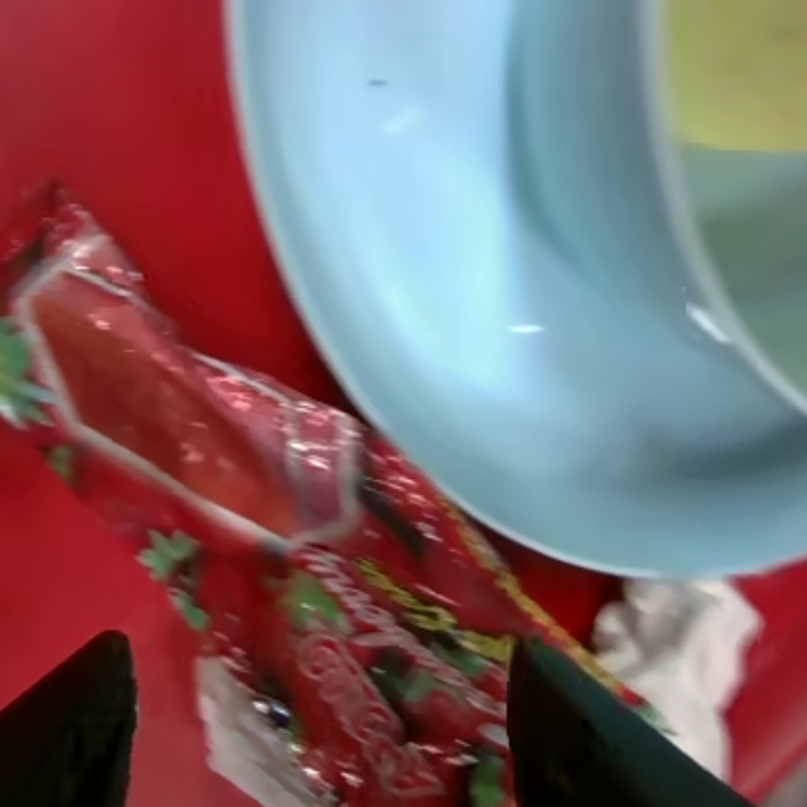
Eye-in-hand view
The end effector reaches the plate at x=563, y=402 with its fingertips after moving 0.047 metres right, 0.012 metres up and 0.057 metres forward.
